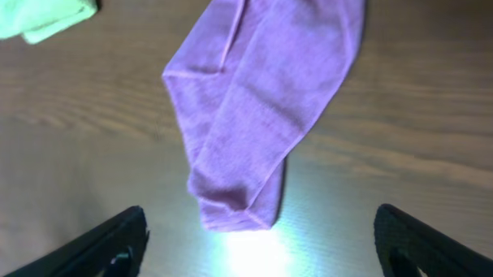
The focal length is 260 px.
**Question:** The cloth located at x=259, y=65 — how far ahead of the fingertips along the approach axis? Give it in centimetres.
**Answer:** 21.6 cm.

